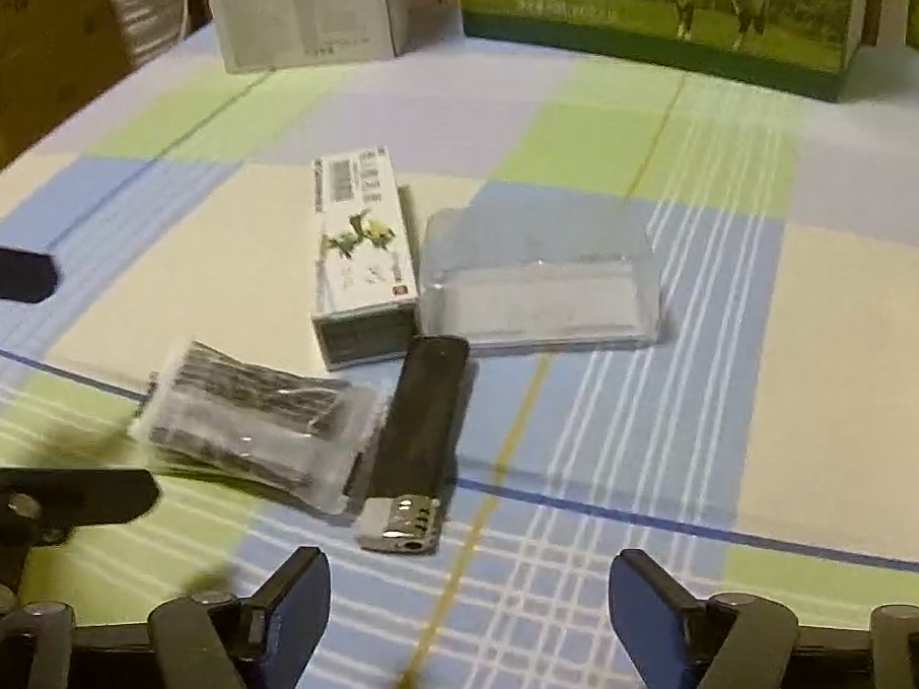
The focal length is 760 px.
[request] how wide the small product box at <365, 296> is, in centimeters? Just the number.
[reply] 4
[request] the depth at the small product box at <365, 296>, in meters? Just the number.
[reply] 0.27
